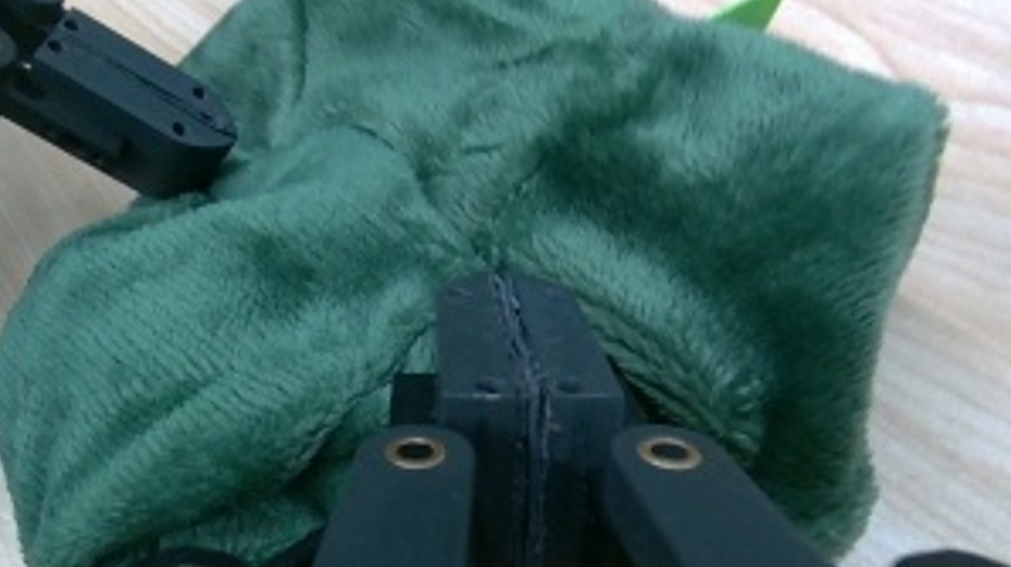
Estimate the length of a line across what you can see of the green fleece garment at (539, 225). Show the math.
Real size ≈ 13.5 cm
Endpoints: (33, 279), (931, 185)
Size in the image = sqrt((931 - 33)^2 + (279 - 185)^2) = 903 px
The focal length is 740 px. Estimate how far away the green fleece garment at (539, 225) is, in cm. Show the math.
Depth = focal length * real size / size in the image = 740 * 13.5 / 903 = 11.1 cm
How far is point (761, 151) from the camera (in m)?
0.106
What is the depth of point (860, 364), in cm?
10.4
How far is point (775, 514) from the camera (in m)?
0.061
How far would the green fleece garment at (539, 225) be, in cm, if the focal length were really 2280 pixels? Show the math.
Depth = focal length * real size / size in the image = 2280 * 13.5 / 903 = 34.1 cm
